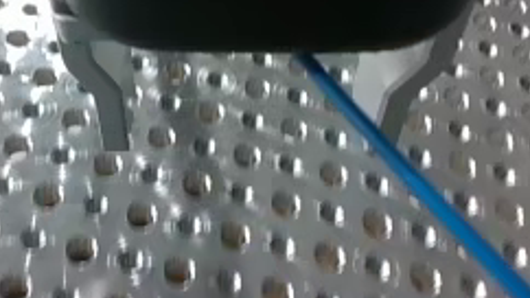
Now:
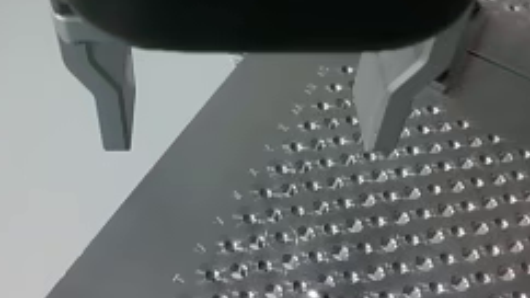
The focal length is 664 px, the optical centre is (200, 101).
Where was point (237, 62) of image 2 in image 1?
out of view
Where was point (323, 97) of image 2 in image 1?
out of view
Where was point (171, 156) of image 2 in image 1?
out of view
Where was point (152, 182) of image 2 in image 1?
out of view
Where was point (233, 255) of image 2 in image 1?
out of view
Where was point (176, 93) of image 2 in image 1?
out of view
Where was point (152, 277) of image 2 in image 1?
out of view
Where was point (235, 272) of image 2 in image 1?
out of view
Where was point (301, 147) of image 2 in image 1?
out of view
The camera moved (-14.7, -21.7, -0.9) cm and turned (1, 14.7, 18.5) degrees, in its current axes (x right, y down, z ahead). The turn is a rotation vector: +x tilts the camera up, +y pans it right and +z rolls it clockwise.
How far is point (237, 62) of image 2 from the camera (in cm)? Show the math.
In image 1: out of view, so can't triangulate
Depth by eye ≈ 45.7 cm
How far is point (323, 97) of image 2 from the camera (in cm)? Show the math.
In image 1: out of view, so can't triangulate
Depth by eye ≈ 42.9 cm
